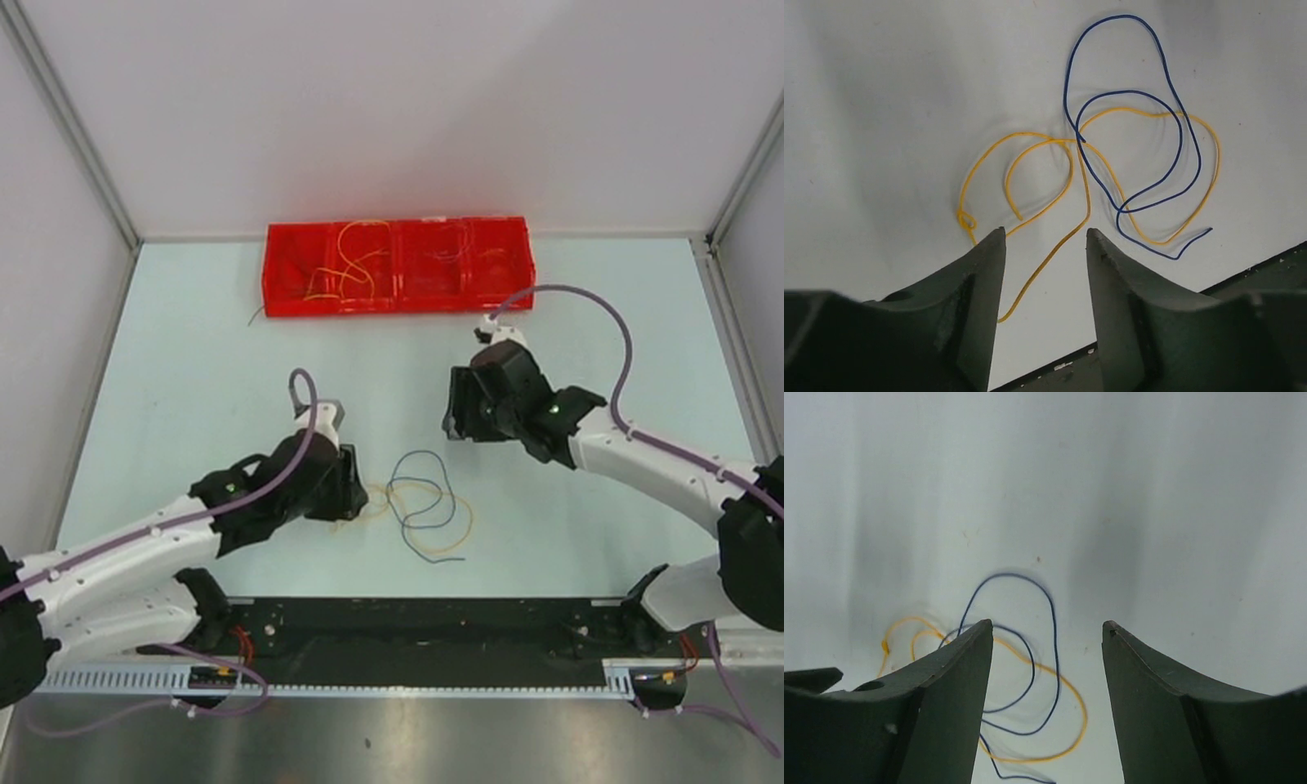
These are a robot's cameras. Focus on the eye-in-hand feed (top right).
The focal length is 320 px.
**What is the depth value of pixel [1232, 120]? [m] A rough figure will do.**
0.27 metres

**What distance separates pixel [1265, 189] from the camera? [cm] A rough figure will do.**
29 centimetres

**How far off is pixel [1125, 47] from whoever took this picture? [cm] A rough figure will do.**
23 centimetres

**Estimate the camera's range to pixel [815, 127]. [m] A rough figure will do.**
0.17 metres

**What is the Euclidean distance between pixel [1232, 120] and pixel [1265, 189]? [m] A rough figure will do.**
0.08 metres

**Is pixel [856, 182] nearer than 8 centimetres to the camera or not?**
No

